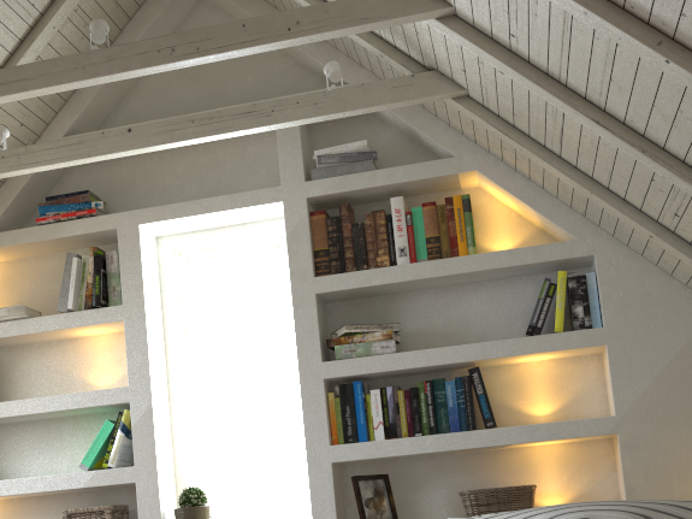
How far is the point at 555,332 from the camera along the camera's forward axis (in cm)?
399

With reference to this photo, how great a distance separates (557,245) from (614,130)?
109 cm

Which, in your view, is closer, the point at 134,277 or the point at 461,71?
the point at 461,71

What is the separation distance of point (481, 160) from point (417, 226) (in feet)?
1.12

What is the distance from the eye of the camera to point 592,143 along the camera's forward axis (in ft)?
10.6

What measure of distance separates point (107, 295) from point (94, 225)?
11.4 inches

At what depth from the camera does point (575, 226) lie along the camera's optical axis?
13.1ft

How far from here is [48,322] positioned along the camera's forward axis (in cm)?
427

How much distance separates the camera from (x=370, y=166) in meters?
4.19

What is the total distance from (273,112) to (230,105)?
0.89 meters

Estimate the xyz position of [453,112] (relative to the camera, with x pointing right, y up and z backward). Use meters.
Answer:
(0.38, 0.52, -3.96)

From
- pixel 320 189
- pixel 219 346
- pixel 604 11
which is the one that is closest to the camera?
pixel 604 11

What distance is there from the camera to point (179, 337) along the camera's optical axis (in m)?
4.43

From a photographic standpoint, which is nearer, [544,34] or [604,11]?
[604,11]

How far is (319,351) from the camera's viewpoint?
13.3ft

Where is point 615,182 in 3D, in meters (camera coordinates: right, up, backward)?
(0.83, 0.23, -3.40)

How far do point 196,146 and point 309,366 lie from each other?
113 cm

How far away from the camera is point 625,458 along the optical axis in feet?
12.4

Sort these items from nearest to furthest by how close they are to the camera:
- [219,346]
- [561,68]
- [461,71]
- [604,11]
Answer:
[604,11] < [561,68] < [461,71] < [219,346]

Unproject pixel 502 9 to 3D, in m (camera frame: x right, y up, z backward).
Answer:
(0.39, 0.62, -2.82)

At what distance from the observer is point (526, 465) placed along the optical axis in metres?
4.02

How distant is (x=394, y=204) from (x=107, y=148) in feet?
3.64

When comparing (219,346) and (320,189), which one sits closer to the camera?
(320,189)
